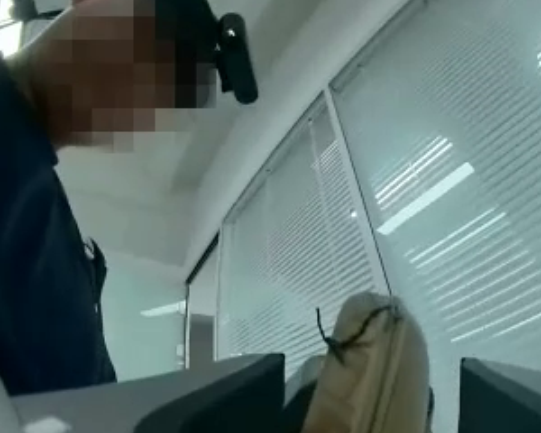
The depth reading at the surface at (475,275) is 1.3 feet.
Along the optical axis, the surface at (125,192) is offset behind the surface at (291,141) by 4.8 feet.
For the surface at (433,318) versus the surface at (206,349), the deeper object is the surface at (206,349).
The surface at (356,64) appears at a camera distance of 3.4 feet.
